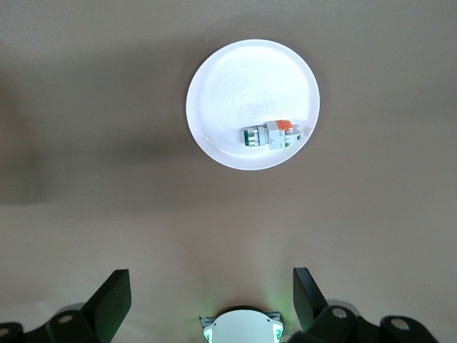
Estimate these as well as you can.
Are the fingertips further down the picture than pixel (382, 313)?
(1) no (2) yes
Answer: (1)
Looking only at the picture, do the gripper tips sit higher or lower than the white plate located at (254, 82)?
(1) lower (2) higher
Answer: (1)
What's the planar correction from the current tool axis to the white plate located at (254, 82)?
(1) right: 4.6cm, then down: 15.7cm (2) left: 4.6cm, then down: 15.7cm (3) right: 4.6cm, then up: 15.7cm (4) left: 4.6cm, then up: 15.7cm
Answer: (3)
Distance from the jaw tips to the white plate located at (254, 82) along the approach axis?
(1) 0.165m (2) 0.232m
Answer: (2)
